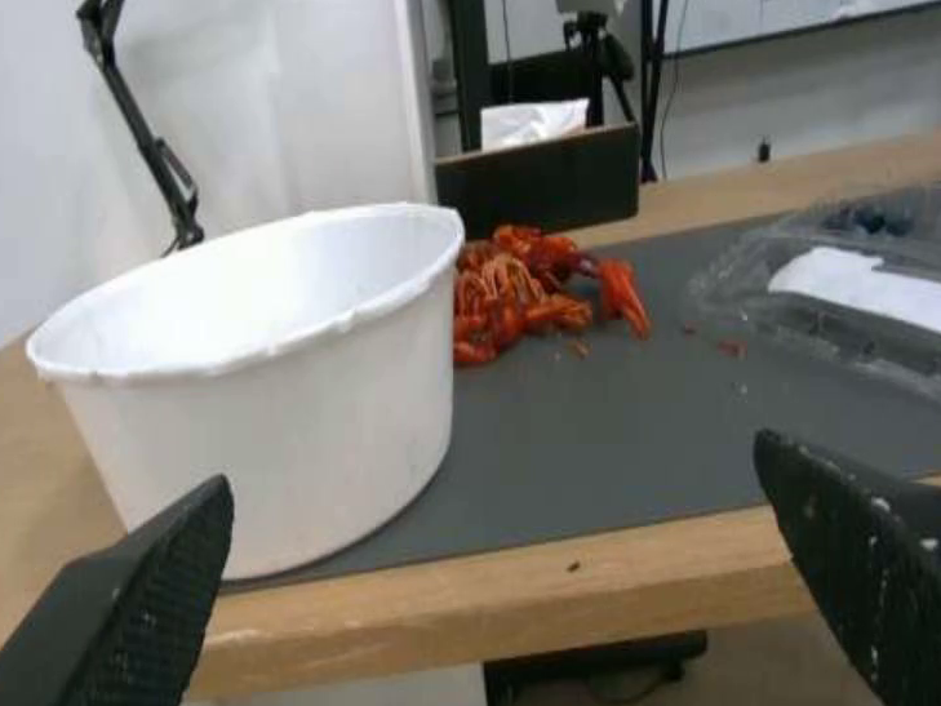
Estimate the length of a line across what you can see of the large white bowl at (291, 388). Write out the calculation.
Real size ≈ 17.3 cm
Endpoints: (96, 463), (451, 328)
Size in pixels = √((451 − 96)² + (463 − 328)²) = 380 px
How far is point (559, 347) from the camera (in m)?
0.45
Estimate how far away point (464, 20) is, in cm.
91.3
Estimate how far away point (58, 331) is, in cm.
32.2
